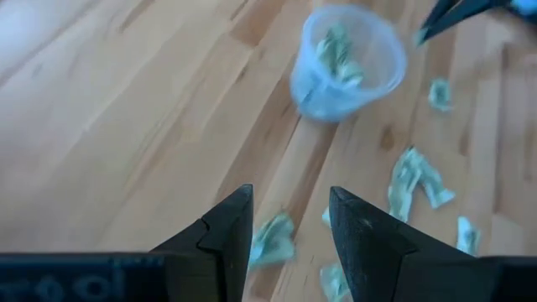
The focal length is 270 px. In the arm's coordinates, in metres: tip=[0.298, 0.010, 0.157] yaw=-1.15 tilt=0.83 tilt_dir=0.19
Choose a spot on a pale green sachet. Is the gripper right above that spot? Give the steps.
Pale green sachet: at (273, 247)
Spot straight below the gripper: (240, 248)
Gap right in the image ≈ 0.029 m
Gap up in the image ≈ 0.001 m
Image right, in the arm's axes = (cos(yaw), sin(yaw)) = (cos(-1.15), sin(-1.15)) = (0.408, -0.913)
Image up, in the arm's axes = (-sin(yaw), cos(yaw)) = (0.913, 0.408)
Move = gap right · image right + gap up · image up = 0.029 · (0.408, -0.913) + 0.001 · (0.913, 0.408) = (0.013, -0.026) m
Target = tip + move = (0.298, 0.010) + (0.013, -0.026) = (0.311, -0.016) m
Length of the move = √(0.013² + (-0.026)²) = 0.029 m
Lined up (within 0.02 m)? 0.029 ≥ 0.02, so no
